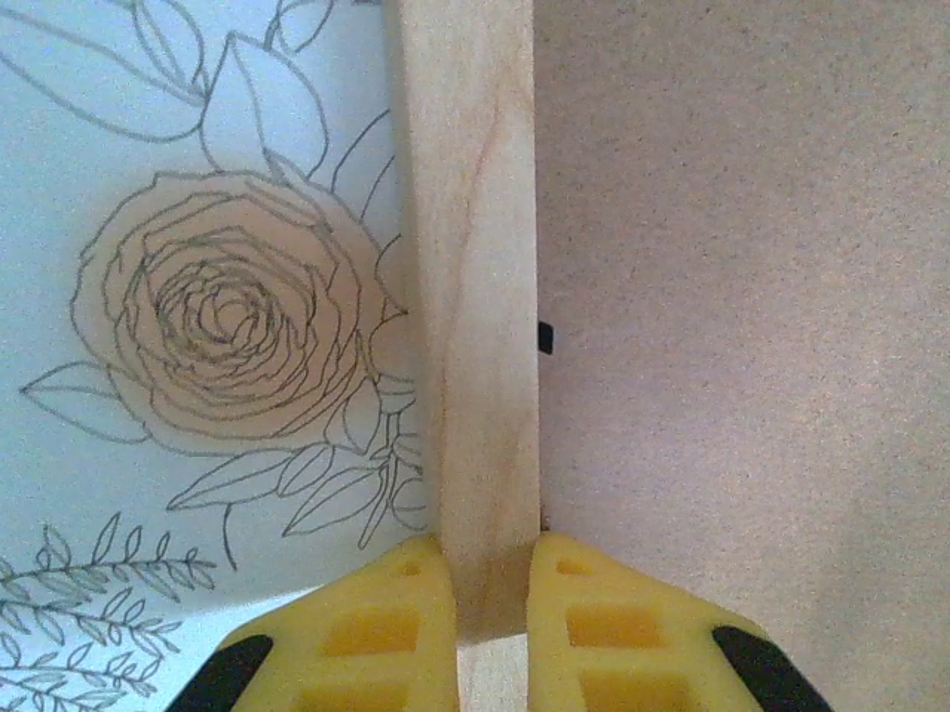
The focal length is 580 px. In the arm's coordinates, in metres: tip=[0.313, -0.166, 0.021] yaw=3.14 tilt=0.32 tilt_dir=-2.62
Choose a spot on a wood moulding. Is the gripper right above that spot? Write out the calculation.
Wood moulding: at (472, 297)
Spot straight below the gripper: (491, 568)
Gap right in the picture ≈ -0.003 m
Gap up in the picture ≈ 0.045 m
Picture right, in the arm's axes = (cos(yaw), sin(yaw)) = (cos(3.14), sin(3.14)) = (-1.000, 0.002)
Picture up, in the arm's axes = (-sin(yaw), cos(yaw)) = (-0.002, -1.000)
Move = gap right × picture right + gap up × picture up = -0.003 × (-1.000, 0.002) + 0.045 × (-0.002, -1.000) = (0.003, -0.045) m
New position = tip + move = (0.313, -0.166) + (0.003, -0.045) = (0.316, -0.211) m
Length of the move = √(0.003² + (-0.045)²) = 0.045 m
Lined up (within 0.02 m)? 0.045 ≥ 0.02, so no
